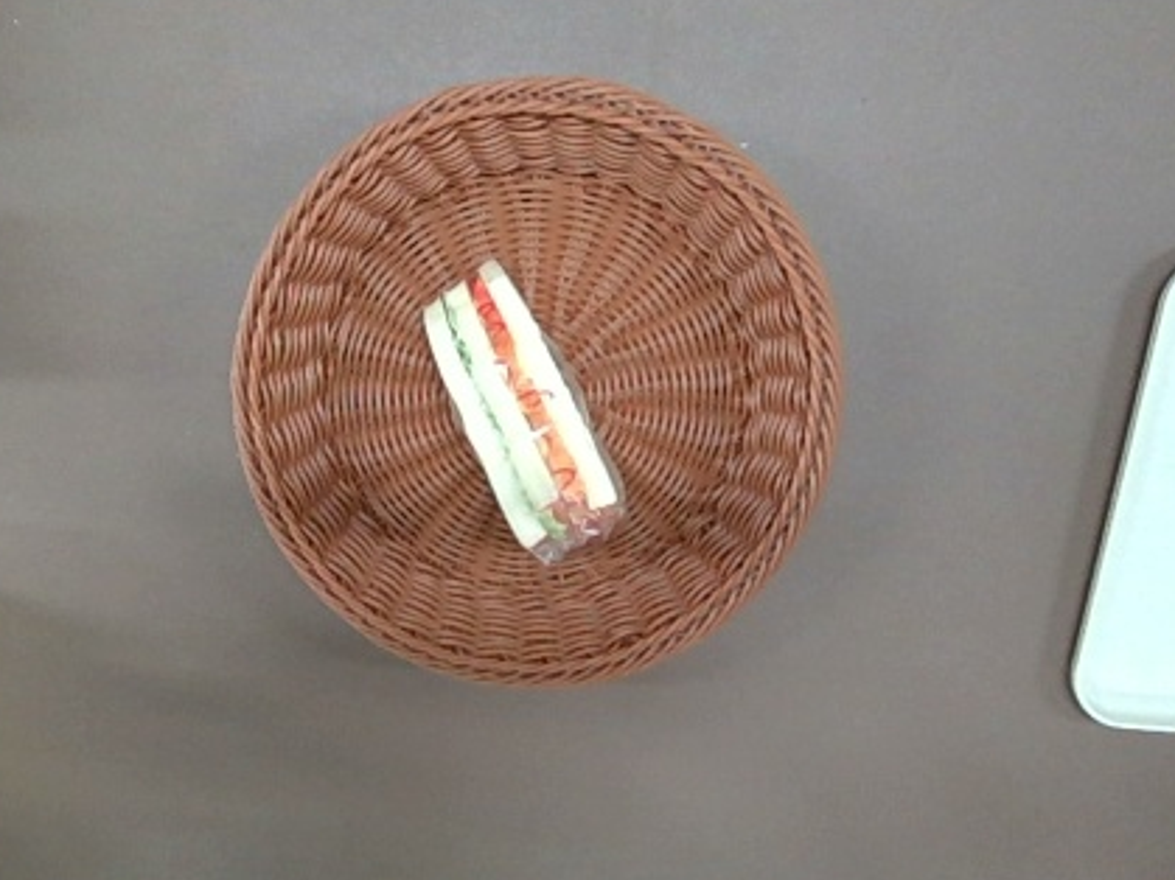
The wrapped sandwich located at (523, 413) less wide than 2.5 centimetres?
No.
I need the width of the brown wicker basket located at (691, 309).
Roughly 29.1 centimetres.
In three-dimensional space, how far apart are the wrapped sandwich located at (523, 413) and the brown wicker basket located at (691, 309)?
Roughly 12.5 centimetres.
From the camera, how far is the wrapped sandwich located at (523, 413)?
Roughly 48.4 centimetres.
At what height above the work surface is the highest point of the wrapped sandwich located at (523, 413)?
Roughly 13.1 centimetres.
